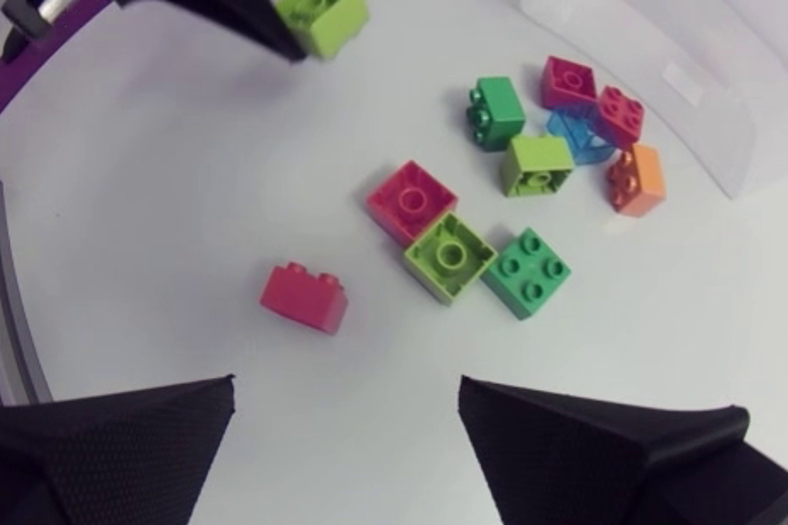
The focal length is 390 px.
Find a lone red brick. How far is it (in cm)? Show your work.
Pixel: (302, 295)
Opposite edges: (296, 323), (314, 273)
Size in the image = sqrt((314 - 296)**2 + (323 - 273)**2) = 53 px
Real size ~ 2.3 cm
Distance = focal length * real size / size in the image = 390 * 2.3 / 53 = 16.9 cm
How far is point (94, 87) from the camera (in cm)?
27.3
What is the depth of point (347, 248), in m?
0.20
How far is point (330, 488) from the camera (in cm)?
17.6
